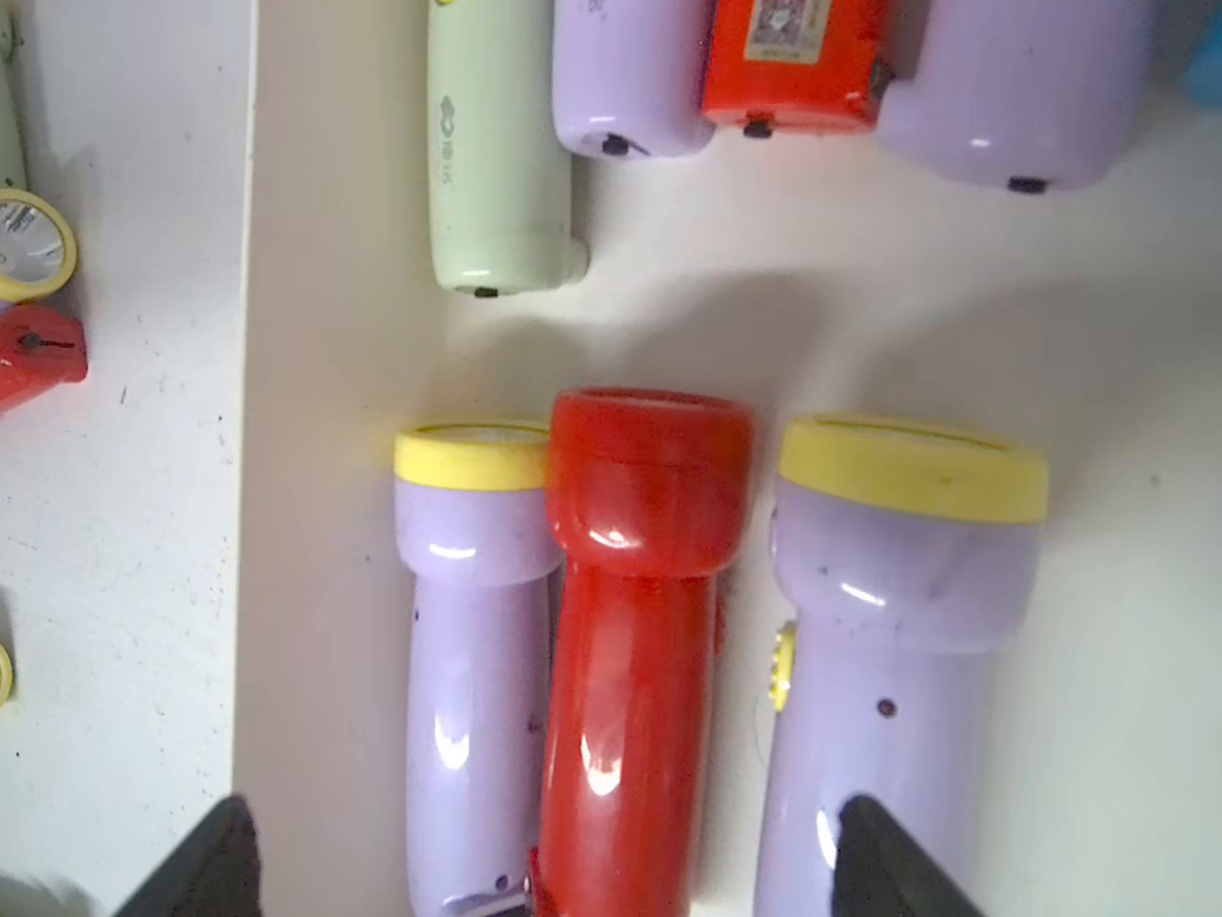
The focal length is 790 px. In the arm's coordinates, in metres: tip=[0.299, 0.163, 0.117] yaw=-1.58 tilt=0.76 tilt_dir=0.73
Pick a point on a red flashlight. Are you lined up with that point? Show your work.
Red flashlight: at (651, 456)
Going straight down, the gripper lands at: (796, 652)
Error right in the picture ≈ -0.017 m
Error up in the picture ≈ 0.043 m
Picture right, in the arm's axes = (cos(yaw), sin(yaw)) = (cos(-1.58), sin(-1.58)) = (-0.009, -1.000)
Picture up, in the arm's axes = (-sin(yaw), cos(yaw)) = (1.000, -0.009)
Move = error right × picture right + error up × picture up = -0.017 × (-0.009, -1.000) + 0.043 × (1.000, -0.009) = (0.043, 0.017) m
Target = tip + move = (0.299, 0.163) + (0.043, 0.017) = (0.342, 0.180) m
Length of the move = √(0.043² + 0.017²) = 0.046 m
Lined up (within 0.02 m)? 0.046 ≥ 0.02, so no
